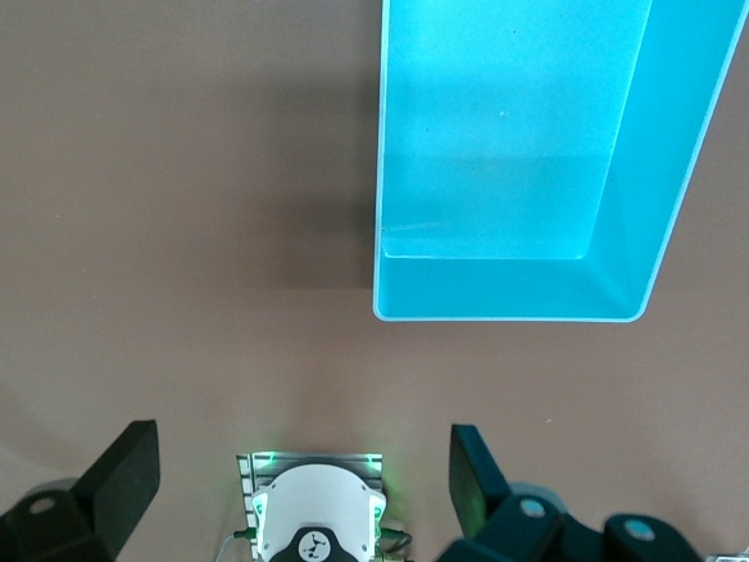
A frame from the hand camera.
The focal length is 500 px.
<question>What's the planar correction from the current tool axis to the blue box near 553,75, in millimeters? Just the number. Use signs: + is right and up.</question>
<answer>(+204, +189)</answer>
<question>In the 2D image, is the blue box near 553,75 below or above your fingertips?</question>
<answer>above</answer>
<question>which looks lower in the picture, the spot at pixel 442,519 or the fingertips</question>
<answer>the spot at pixel 442,519</answer>
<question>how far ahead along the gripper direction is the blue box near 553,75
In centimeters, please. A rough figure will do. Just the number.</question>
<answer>30</answer>
